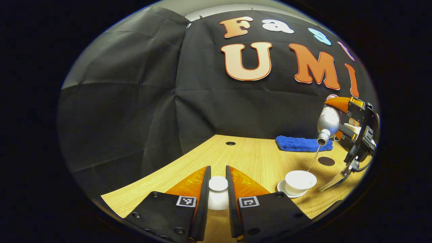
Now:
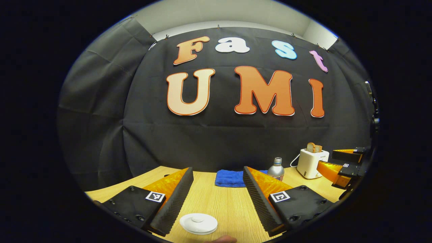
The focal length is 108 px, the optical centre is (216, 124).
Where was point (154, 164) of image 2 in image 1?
[209, 133]
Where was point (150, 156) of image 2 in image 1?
[206, 124]
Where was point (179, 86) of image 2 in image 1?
[238, 55]
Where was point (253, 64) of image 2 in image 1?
[302, 43]
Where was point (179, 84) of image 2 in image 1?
[237, 53]
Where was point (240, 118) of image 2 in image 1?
[299, 86]
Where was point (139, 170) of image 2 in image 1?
[191, 142]
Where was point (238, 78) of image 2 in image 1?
[293, 52]
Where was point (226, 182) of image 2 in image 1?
[290, 146]
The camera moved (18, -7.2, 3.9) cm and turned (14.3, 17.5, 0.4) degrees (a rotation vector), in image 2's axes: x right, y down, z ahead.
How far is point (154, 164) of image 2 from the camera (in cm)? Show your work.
Match in image 1: (209, 133)
Lens distortion: too large to triangulate
Estimated depth ≈ 62.1 cm
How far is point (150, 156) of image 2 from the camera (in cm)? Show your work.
Match in image 1: (206, 124)
Lens distortion: too large to triangulate
Estimated depth ≈ 61.8 cm
